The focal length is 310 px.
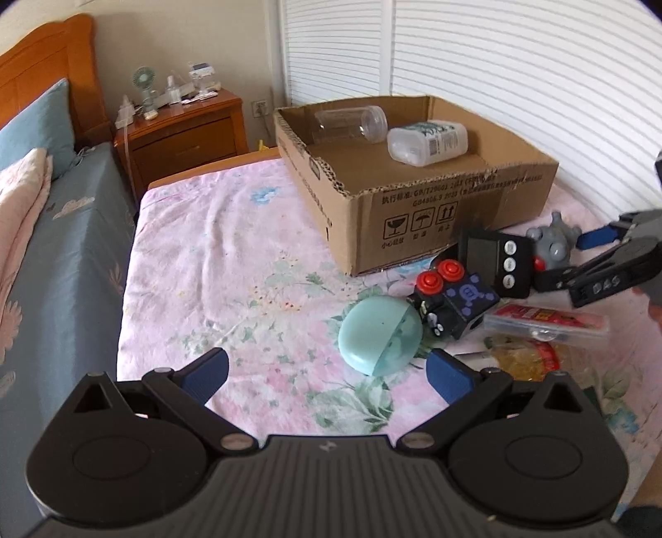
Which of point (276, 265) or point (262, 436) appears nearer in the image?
point (262, 436)

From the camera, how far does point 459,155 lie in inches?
13.70

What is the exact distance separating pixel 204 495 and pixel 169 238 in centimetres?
29.4

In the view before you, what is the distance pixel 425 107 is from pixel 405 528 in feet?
1.644

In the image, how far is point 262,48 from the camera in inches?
44.54

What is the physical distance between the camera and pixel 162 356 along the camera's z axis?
19.6 centimetres

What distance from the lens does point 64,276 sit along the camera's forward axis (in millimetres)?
383

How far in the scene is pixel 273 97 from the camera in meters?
1.332

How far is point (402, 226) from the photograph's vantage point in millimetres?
218

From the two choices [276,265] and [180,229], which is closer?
[276,265]

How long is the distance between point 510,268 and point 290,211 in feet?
0.705

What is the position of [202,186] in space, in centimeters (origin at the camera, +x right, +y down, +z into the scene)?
(-15.7, -11.4, 35.4)

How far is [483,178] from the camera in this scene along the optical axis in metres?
0.214

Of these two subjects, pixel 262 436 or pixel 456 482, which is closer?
pixel 456 482

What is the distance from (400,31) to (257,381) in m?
0.823

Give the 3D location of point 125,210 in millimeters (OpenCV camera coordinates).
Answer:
(-620, -205, 782)

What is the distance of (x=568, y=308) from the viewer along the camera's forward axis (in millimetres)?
209
